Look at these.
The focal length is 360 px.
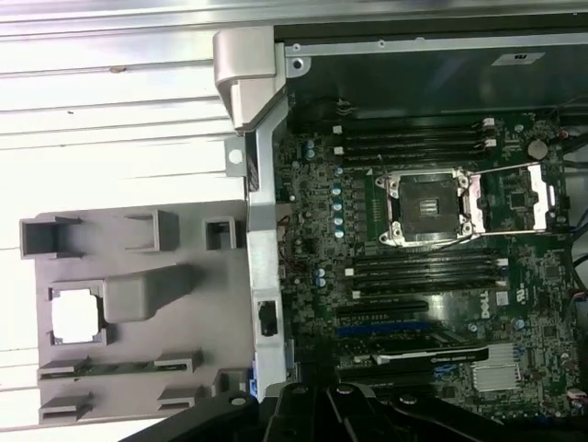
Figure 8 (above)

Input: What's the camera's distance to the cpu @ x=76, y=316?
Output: About 34.4 cm
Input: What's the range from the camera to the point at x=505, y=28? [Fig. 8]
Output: About 21.3 cm
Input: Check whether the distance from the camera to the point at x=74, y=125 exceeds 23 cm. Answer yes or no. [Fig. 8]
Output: Yes
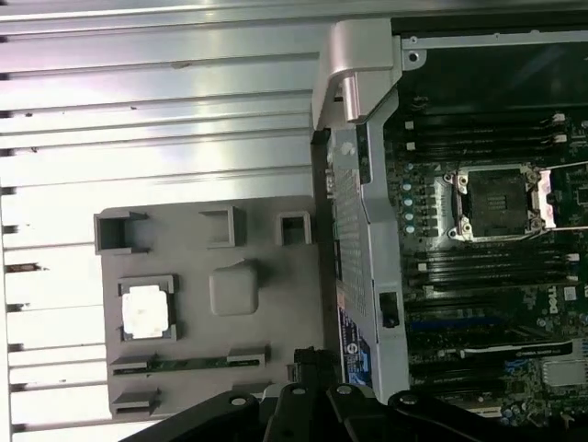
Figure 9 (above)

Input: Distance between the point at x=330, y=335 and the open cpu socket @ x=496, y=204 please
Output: About 20.9 cm
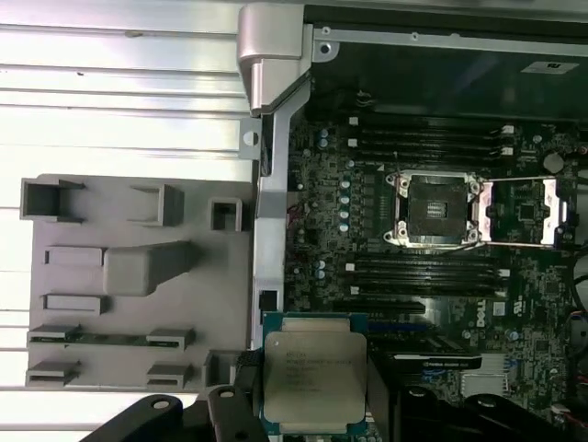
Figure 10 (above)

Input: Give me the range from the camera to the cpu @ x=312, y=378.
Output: About 14.6 cm
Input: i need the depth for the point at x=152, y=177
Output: About 36.2 cm
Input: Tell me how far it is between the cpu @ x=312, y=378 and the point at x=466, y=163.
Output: About 29.0 cm
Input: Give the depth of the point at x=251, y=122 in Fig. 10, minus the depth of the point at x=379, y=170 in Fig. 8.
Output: -14.6 cm
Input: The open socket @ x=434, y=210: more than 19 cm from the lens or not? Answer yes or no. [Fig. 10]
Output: Yes
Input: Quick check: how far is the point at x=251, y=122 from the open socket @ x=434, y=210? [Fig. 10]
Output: About 21.7 cm
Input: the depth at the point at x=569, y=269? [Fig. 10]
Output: About 35.5 cm
